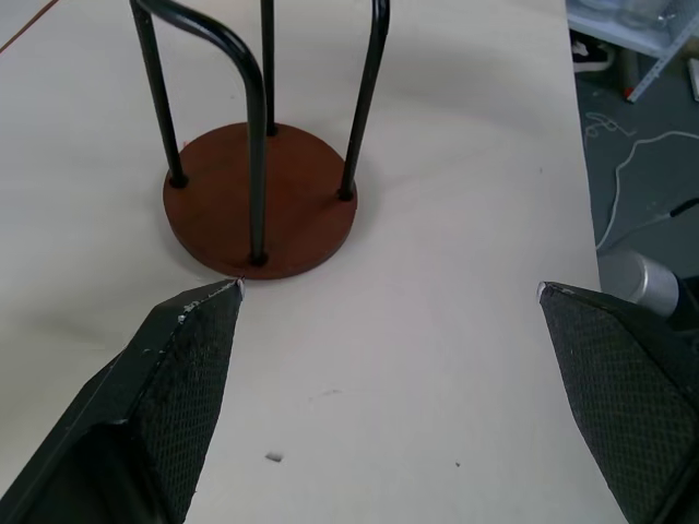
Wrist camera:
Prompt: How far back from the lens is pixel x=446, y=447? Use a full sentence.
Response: The camera sees pixel x=446, y=447 at a depth of 19.0 centimeters.

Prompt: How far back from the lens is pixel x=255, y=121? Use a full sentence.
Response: The camera sees pixel x=255, y=121 at a depth of 13.6 centimeters.

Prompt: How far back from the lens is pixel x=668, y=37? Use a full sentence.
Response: The camera sees pixel x=668, y=37 at a depth of 131.3 centimeters.

